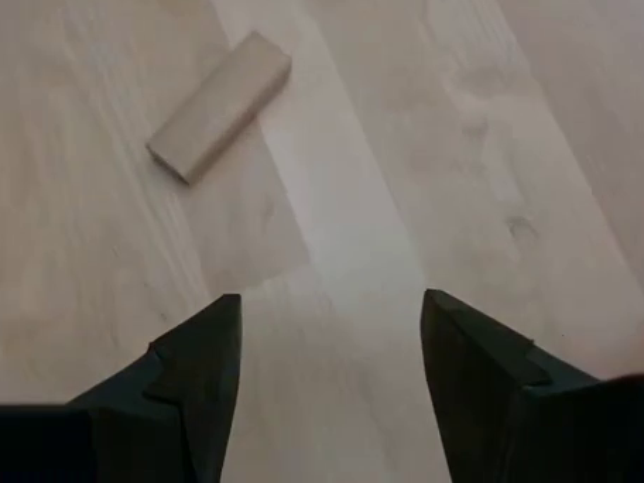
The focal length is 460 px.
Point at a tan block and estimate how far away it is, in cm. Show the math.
Position in the image: (219, 105)
Opposite edges: (167, 167), (277, 45)
Span in the image = sqrt((277 - 167)**2 + (167 - 45)**2) = 164 px
Physical span ~ 7.6 cm
Depth = focal length * physical span / span in the image = 460 * 7.6 / 164 = 21.3 cm
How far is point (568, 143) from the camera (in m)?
0.223
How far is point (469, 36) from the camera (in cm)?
23.2
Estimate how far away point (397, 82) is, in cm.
22.6
